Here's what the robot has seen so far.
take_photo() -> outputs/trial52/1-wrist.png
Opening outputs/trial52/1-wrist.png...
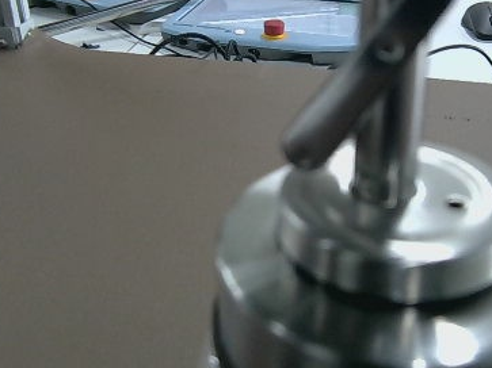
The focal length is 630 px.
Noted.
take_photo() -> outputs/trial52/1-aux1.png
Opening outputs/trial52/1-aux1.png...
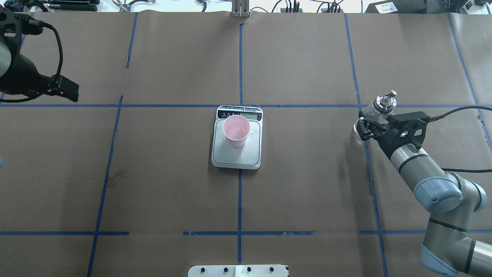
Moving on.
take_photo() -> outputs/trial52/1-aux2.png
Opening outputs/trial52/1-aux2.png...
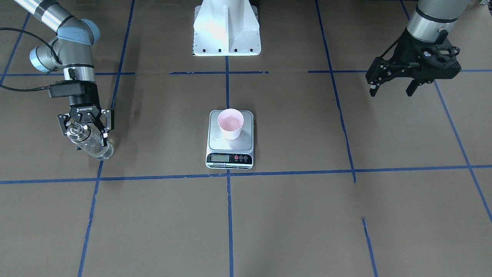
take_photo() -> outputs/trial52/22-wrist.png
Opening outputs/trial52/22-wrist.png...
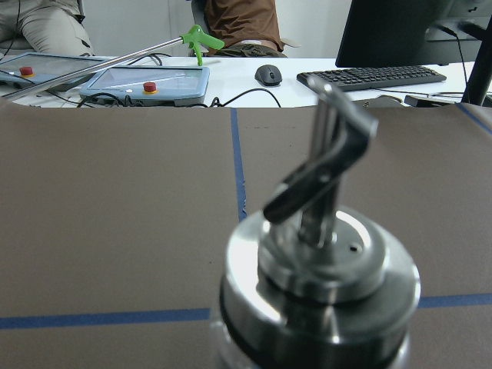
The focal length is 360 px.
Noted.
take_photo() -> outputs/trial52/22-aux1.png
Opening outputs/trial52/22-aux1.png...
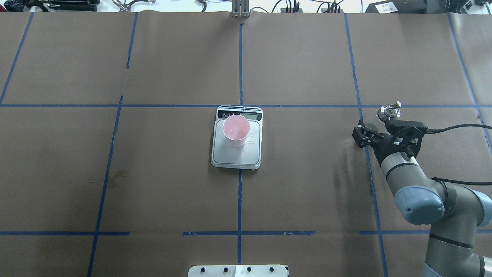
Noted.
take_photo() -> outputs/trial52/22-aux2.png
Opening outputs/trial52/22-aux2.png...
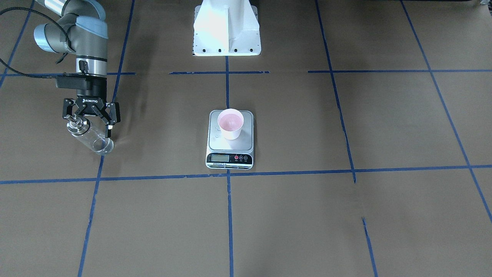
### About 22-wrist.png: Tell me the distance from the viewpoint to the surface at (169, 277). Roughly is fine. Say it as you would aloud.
two hundred ninety-seven millimetres

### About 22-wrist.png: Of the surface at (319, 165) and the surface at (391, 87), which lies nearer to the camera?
the surface at (319, 165)

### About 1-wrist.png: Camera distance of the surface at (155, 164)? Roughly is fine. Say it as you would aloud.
four hundred fifty millimetres

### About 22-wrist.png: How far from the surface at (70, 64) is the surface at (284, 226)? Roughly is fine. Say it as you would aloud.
one thousand fifty-nine millimetres

